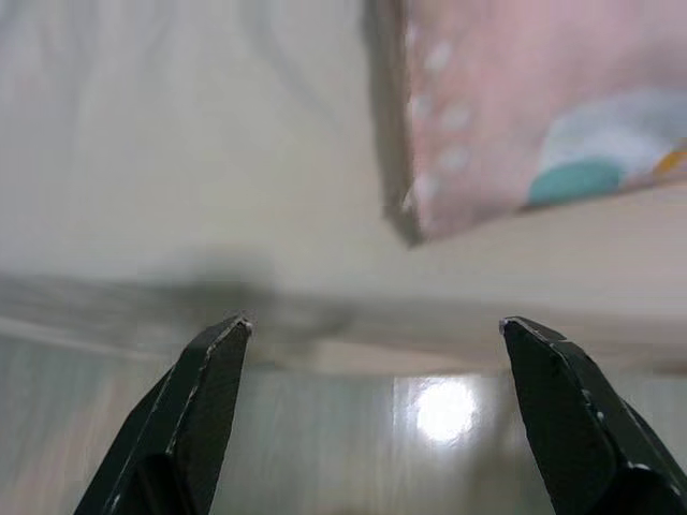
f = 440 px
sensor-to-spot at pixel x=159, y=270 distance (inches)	10.0
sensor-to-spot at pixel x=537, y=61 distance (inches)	7.4
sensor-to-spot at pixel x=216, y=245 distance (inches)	10.1
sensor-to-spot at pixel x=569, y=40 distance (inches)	7.2
